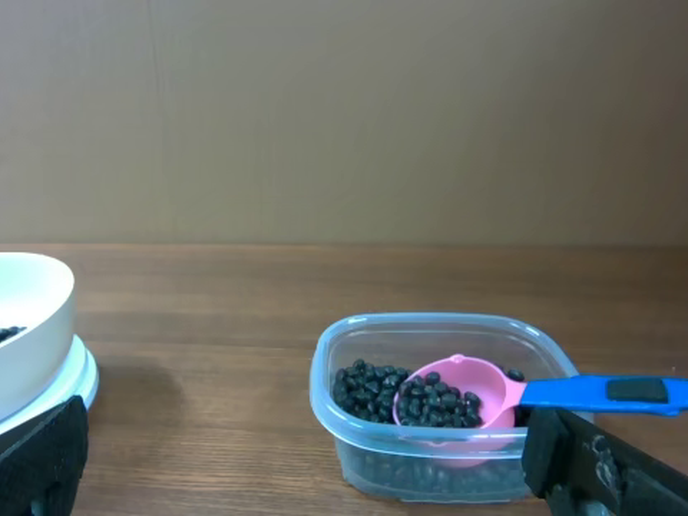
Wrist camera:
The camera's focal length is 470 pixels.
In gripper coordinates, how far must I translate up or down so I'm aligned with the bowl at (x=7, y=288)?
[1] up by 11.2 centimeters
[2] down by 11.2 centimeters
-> [2]
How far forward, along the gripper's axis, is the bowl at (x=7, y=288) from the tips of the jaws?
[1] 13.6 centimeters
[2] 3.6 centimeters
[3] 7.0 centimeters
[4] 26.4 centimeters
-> [4]
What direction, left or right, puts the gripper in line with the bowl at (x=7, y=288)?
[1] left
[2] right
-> [1]
